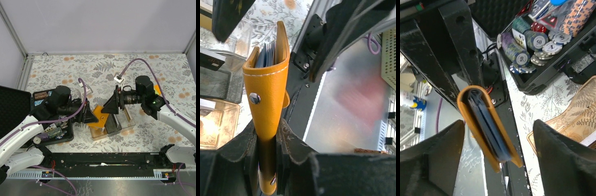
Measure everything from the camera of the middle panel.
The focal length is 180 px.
Looking through the camera, the spot at pixel (273,100) is about nine centimetres away.
In camera coordinates, the spot at pixel (225,105) has a depth of thirty-one centimetres.
From the orange card holder near (268,92) to the spot at pixel (225,105) it is twenty-six centimetres.
From the camera's viewpoint, the farther of the spot at pixel (297,56) and the orange card holder near (268,92) is the spot at pixel (297,56).
